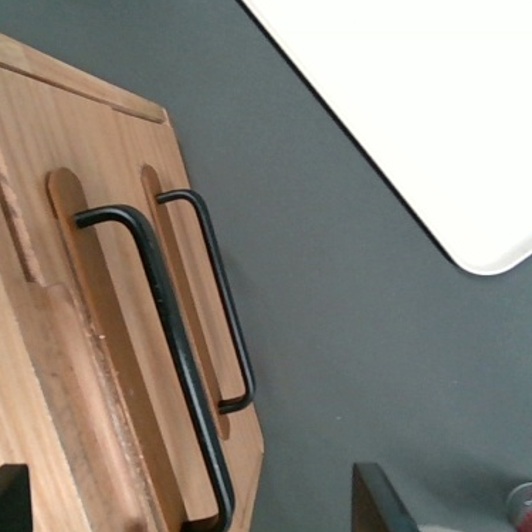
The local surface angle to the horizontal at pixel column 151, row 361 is 90°.
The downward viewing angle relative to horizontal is 78°.
